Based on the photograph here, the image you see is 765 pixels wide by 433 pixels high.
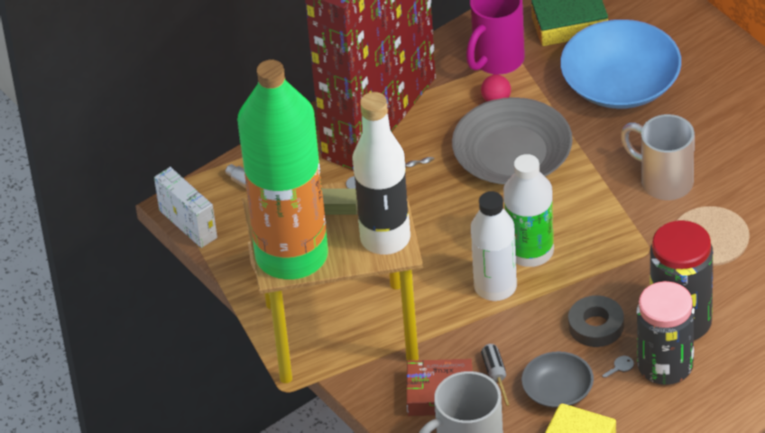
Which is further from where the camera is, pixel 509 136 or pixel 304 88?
pixel 304 88

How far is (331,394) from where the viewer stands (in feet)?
14.088

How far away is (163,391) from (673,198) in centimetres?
106.8

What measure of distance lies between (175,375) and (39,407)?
0.374 metres

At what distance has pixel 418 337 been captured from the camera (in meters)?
4.348

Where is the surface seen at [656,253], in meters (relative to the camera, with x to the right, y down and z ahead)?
(0.330, 0.044, 4.221)

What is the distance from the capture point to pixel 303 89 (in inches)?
197.78

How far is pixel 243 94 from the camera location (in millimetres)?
4943

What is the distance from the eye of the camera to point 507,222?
4.303 m

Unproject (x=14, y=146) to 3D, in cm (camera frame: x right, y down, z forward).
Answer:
(-61.9, -11.8, 590.7)

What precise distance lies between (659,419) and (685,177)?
14.67 inches

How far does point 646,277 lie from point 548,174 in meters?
0.200

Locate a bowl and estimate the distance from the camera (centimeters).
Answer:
(557, 379), 428.4 centimeters

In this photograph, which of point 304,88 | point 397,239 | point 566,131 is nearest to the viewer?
point 397,239

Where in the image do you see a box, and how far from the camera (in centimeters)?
(186,207), 443.9 centimeters

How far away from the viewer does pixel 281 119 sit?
399.3 centimetres

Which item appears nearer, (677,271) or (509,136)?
(677,271)

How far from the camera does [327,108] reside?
4.482 m

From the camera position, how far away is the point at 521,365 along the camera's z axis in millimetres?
4308
